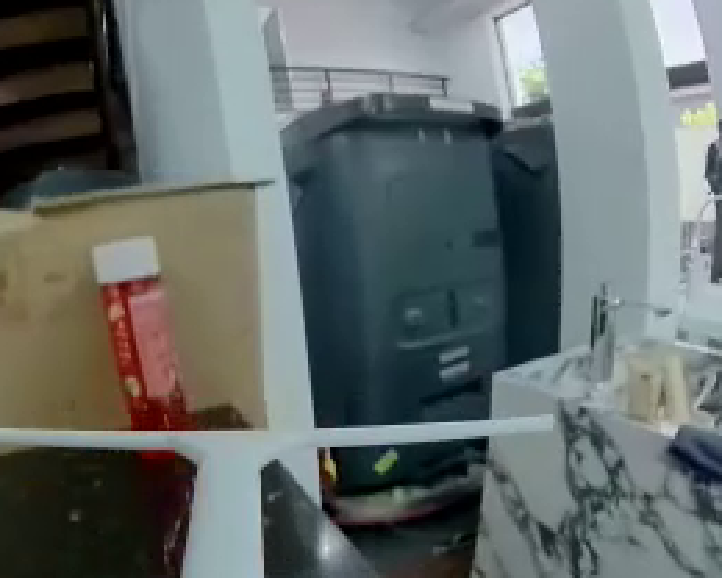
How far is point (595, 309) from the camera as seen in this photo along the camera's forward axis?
73.1 cm

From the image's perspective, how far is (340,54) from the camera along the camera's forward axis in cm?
370.9

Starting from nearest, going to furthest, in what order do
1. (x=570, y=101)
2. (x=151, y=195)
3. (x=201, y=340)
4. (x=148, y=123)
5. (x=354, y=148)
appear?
(x=151, y=195)
(x=201, y=340)
(x=354, y=148)
(x=570, y=101)
(x=148, y=123)

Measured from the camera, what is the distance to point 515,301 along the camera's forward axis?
4.117ft

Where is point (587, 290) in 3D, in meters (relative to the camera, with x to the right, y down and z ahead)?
(0.586, -0.010, 1.091)

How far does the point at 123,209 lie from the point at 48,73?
1838 millimetres

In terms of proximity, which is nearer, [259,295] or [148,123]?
[259,295]

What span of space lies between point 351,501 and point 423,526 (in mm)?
208

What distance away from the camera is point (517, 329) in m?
1.26

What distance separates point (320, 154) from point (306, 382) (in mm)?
495

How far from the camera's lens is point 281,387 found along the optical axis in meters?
0.71

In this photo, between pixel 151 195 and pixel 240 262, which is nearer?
pixel 151 195

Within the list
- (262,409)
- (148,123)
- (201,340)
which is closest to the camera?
(201,340)

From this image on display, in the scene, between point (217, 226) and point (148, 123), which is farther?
point (148, 123)

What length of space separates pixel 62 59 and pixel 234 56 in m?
1.53

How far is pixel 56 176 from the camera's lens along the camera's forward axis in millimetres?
1087

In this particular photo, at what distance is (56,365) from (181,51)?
2.525ft

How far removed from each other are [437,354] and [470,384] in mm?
144

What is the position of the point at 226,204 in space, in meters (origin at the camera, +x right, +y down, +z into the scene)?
(-0.139, -0.094, 0.433)

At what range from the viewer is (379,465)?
3.285 feet

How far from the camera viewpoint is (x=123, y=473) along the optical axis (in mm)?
313

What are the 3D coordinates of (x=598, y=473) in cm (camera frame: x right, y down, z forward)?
(33.3, 23.2, 52.7)

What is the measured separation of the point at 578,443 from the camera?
55.1 centimetres
